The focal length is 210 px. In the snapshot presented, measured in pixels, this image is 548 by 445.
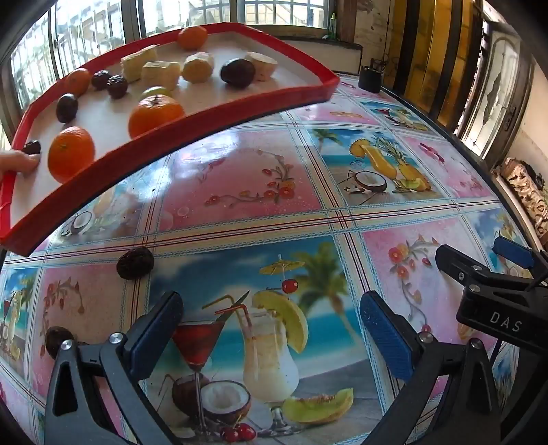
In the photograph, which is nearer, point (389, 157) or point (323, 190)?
point (323, 190)

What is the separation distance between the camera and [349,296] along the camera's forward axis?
0.356 feet

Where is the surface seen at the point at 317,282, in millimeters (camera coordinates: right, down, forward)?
(26, 28, 114)

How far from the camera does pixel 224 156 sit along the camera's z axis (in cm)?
18.4

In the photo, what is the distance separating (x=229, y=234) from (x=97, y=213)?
0.138 m

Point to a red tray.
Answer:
[240, 103]

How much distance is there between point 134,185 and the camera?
0.165 metres

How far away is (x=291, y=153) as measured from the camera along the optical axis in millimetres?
187

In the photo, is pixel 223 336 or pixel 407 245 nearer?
pixel 223 336

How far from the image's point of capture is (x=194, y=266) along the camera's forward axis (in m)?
0.119

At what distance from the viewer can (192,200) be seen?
0.495 ft

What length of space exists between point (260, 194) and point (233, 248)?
0.049m

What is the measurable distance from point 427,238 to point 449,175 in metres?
0.133

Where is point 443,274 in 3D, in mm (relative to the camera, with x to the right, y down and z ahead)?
(124, 31, 112)

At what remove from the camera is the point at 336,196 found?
0.154 meters

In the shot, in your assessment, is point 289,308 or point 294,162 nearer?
point 289,308

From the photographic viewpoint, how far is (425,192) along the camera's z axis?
0.161 m

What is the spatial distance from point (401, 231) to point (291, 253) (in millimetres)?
86

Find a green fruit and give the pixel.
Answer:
[157, 91]
